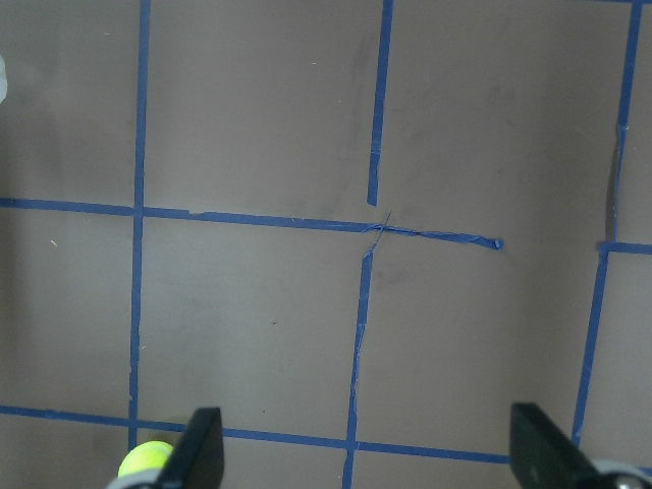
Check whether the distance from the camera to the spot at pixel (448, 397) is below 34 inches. Yes.
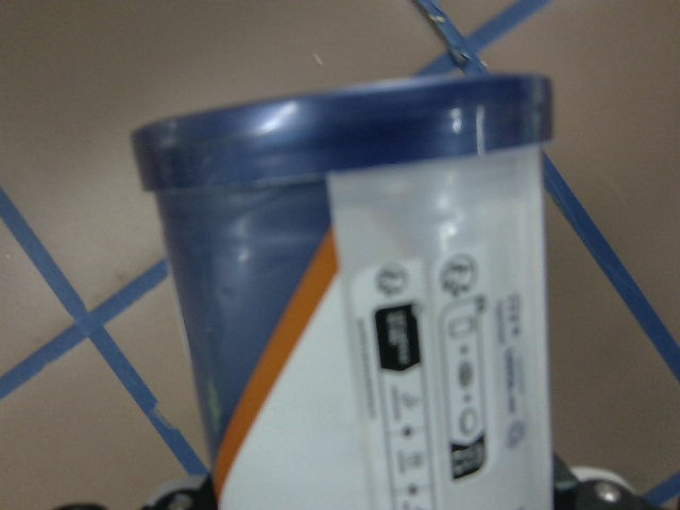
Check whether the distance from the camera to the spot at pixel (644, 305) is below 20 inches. Yes.
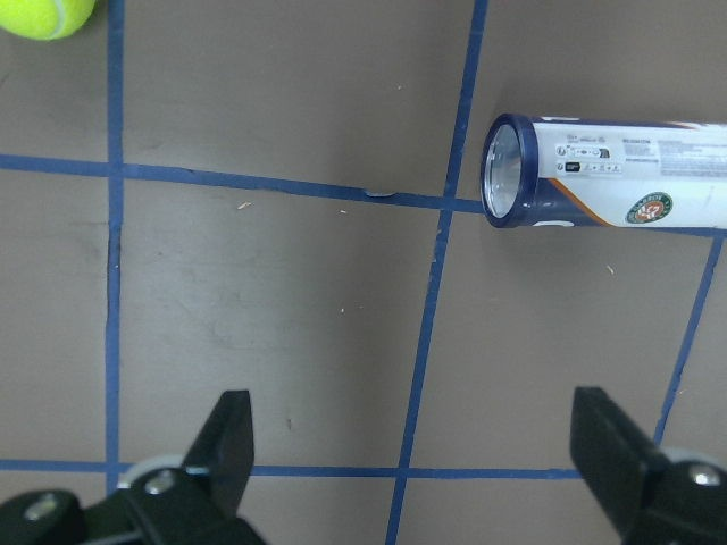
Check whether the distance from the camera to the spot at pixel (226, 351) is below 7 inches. No.
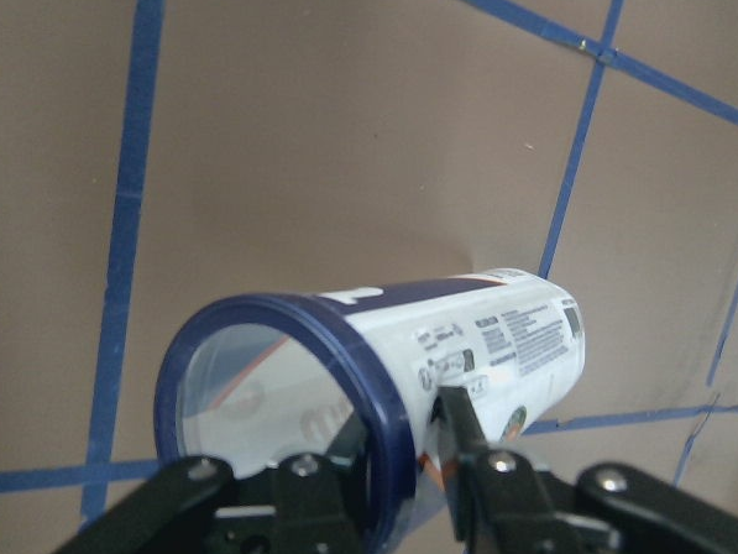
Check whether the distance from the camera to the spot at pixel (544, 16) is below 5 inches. No.
